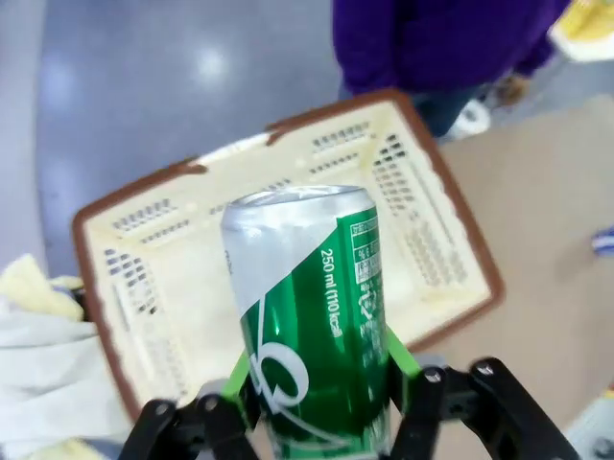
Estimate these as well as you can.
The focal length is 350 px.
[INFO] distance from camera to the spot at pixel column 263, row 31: 164 cm
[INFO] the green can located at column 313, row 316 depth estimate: 10 cm
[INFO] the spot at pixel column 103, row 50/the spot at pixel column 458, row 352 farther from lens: the spot at pixel column 103, row 50
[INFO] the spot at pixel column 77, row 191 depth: 131 cm
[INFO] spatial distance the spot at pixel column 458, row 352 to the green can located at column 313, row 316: 50 cm
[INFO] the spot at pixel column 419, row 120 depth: 36 cm
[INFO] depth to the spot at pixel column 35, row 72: 144 cm
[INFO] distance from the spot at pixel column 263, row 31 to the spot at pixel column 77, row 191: 124 cm
